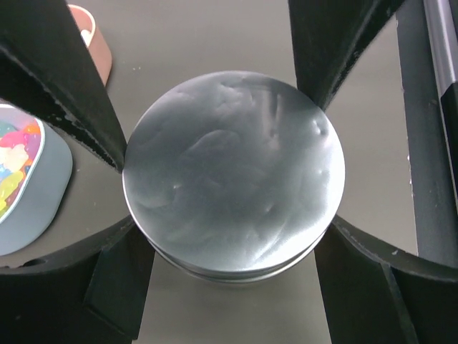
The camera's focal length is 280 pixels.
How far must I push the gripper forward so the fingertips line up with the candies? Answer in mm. 53
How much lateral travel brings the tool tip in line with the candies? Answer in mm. left: 168
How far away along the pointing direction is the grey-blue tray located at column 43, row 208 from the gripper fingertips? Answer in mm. 21
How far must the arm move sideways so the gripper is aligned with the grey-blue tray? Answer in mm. left: 132
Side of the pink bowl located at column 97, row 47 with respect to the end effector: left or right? left
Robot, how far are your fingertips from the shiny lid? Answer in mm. 53
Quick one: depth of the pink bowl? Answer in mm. 235
